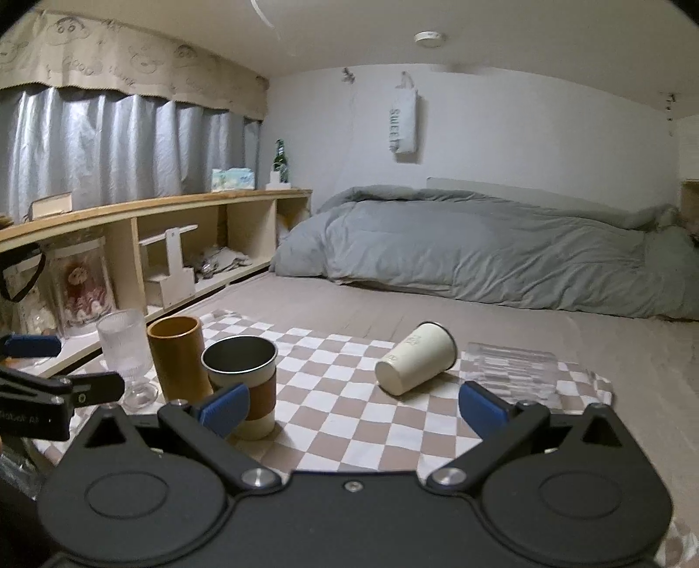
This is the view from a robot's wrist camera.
(1) Let me know whether point (419, 89) is farther from the camera than 700 millimeters. Format: JSON
Solution: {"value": true}
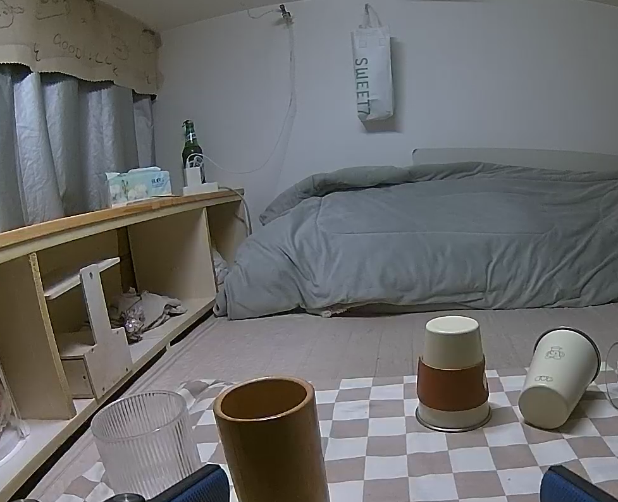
(2) Let me know whether point (403, 46) is farther from the camera than 700 millimeters. Format: JSON
Solution: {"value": true}
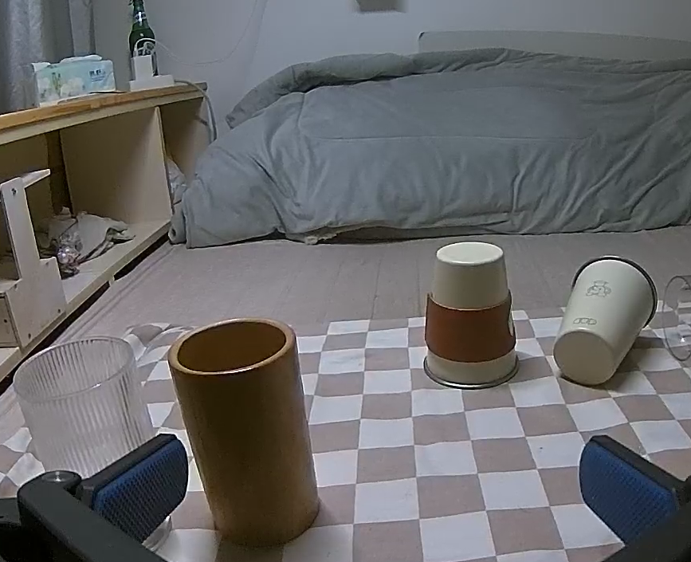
(3) Let me know whether point (37, 218) is farther from the camera than 880 millimeters. Format: JSON
Solution: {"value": true}
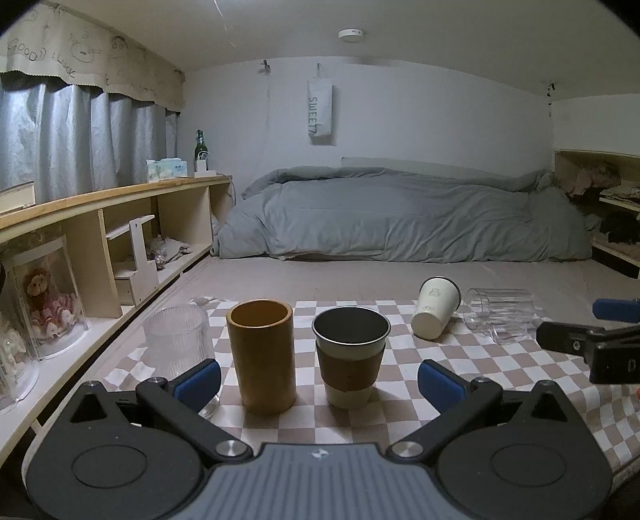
(4) Let me know whether point (327, 59) is farther from the camera than 2100 millimeters. Format: JSON
Solution: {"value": false}
